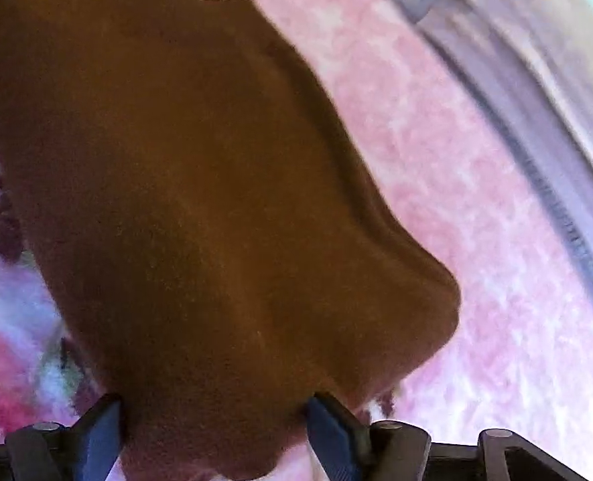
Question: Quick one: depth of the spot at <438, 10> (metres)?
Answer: Approx. 0.733 m

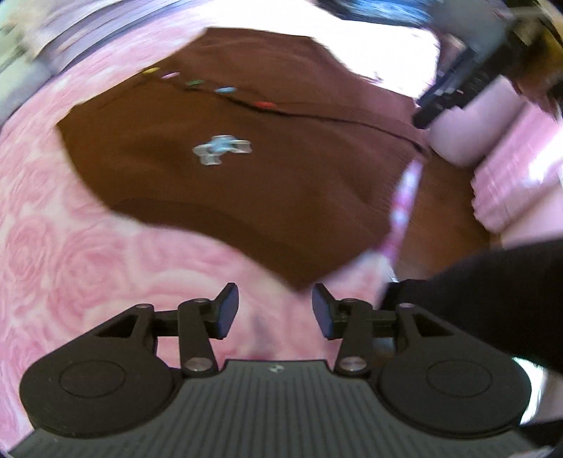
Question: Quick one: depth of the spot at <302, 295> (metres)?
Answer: Approx. 0.216 m

